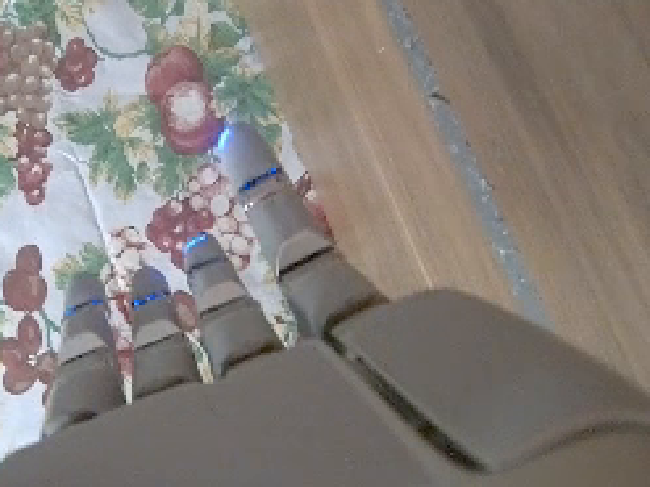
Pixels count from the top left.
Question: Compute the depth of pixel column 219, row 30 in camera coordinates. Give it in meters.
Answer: 0.535

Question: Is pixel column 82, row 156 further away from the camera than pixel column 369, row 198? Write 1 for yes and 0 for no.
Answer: 1

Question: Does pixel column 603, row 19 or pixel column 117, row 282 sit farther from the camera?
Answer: pixel column 117, row 282

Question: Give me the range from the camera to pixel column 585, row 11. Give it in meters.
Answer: 0.190

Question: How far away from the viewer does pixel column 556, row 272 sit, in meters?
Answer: 0.254

